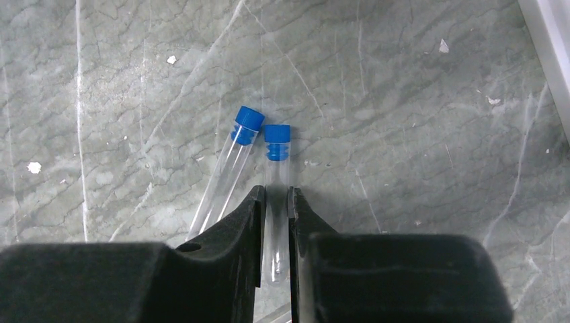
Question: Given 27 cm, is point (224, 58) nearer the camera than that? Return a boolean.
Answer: true

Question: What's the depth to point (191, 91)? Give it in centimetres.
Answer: 14.8

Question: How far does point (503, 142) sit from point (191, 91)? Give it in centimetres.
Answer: 15.9

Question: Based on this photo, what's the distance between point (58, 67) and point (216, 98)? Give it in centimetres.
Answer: 8.4

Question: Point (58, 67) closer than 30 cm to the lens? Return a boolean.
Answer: true

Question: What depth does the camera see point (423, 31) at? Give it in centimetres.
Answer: 13.9

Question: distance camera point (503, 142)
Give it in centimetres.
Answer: 14.4

